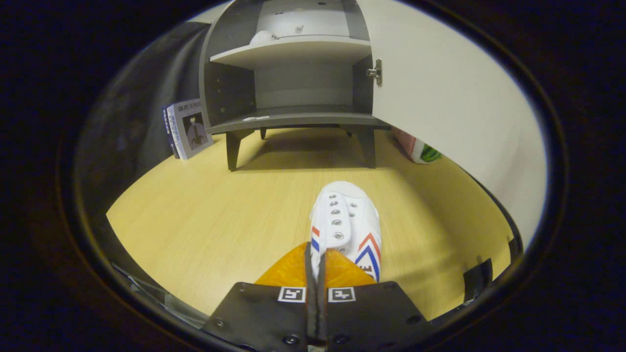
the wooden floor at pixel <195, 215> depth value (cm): 21.9
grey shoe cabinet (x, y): <289, 117>
